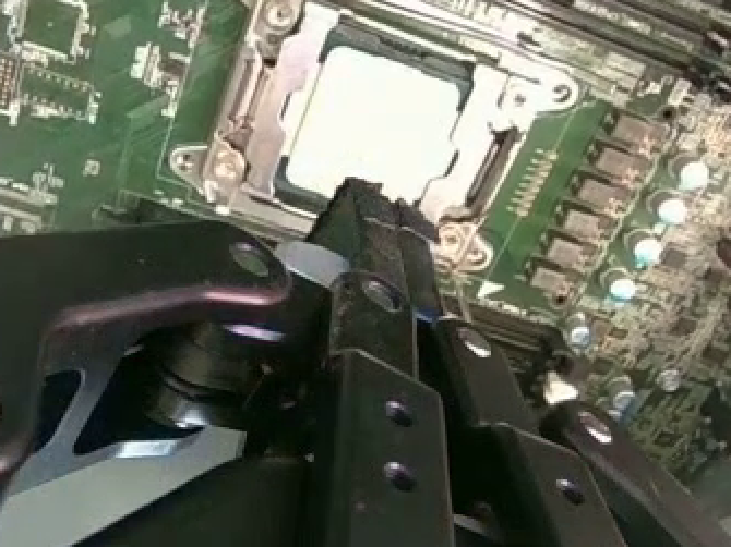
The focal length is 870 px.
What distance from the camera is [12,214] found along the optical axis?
10.14 inches

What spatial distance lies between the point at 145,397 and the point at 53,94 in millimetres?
161

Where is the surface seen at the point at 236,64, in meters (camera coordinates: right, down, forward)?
(-0.035, -0.057, 0.234)

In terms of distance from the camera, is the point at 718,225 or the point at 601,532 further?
the point at 718,225

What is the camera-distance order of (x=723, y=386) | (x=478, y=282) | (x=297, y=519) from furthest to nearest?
(x=723, y=386), (x=478, y=282), (x=297, y=519)

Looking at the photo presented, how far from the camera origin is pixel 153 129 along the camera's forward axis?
0.810ft

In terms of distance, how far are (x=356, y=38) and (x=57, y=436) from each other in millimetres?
167

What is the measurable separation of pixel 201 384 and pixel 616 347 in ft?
0.696

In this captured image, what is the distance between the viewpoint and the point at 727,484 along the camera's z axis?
298 millimetres

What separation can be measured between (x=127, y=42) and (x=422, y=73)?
81 millimetres

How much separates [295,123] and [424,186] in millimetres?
42

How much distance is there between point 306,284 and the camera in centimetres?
12.3

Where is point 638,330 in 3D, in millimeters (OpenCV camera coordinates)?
(89, 19, 289)

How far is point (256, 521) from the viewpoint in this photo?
7.7cm

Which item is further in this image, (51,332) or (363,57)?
(363,57)

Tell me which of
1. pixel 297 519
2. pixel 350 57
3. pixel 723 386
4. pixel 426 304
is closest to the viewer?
pixel 297 519

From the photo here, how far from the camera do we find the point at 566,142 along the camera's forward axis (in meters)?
0.255

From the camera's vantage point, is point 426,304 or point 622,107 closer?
point 426,304

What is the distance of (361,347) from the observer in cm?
10.7

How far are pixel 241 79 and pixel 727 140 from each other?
0.141 meters

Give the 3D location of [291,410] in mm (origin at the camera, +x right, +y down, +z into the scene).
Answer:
(-9, 17, 104)

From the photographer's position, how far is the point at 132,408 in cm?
10.6

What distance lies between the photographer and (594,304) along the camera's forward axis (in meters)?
0.283
